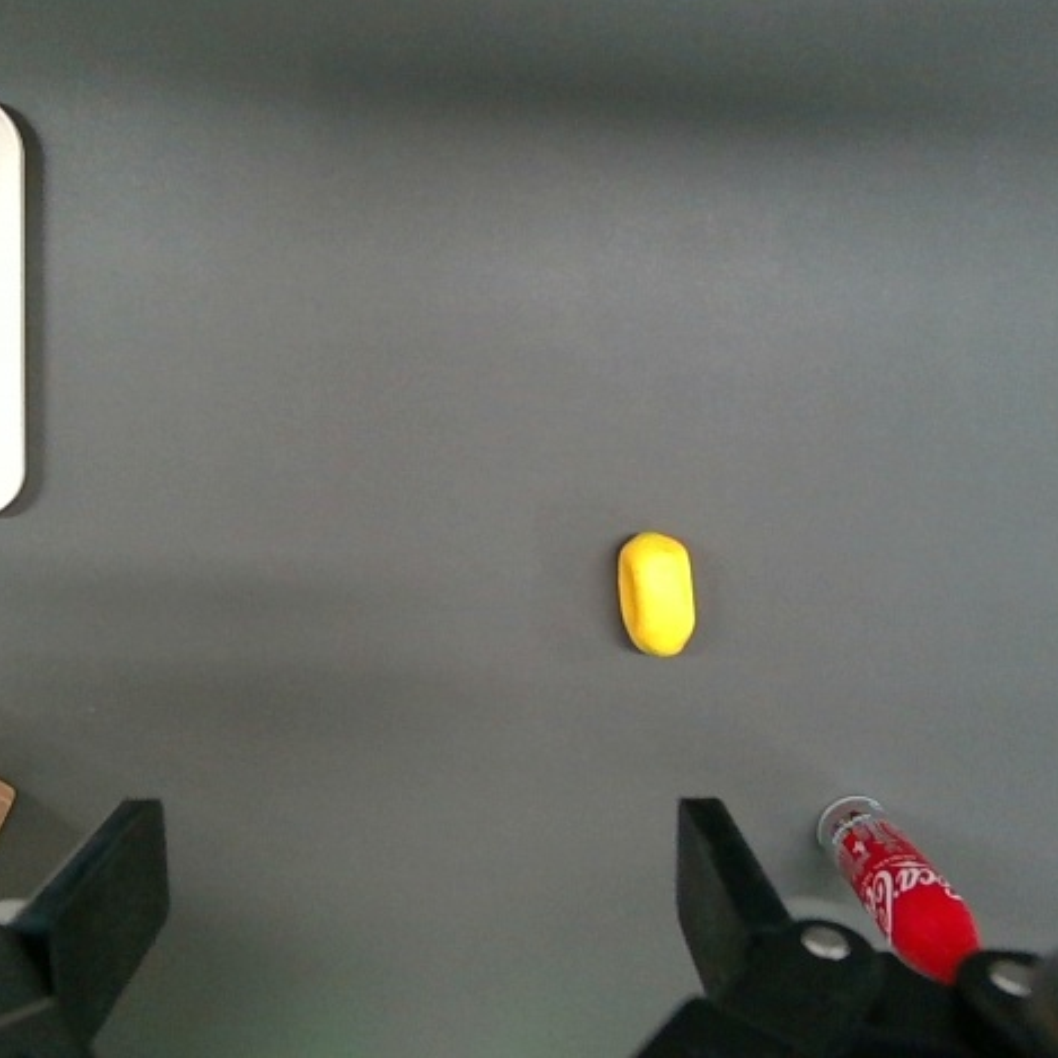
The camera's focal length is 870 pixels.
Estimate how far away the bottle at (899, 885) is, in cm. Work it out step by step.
True size ≈ 4.8 cm
Edges: (869, 911), (928, 861)
Apparent size = √((928 - 869)² + (911 - 861)²) = 77 px
Distance from the camera = focal length × true size / apparent size = 870 × 4.8 / 77 = 54.2 cm
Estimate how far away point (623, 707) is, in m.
0.611
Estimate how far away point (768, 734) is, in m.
0.615
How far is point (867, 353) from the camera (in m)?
0.567
